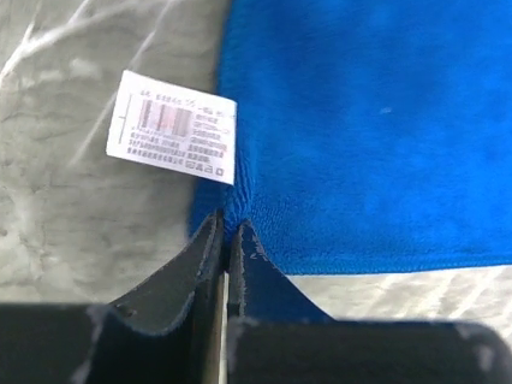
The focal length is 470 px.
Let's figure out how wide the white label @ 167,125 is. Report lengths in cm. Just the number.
2.7

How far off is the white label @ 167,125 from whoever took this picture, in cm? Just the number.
15.1

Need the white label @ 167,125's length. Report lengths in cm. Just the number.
4.0

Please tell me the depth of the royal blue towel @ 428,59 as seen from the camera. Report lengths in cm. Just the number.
18.9

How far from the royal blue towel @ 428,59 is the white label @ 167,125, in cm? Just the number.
11.0

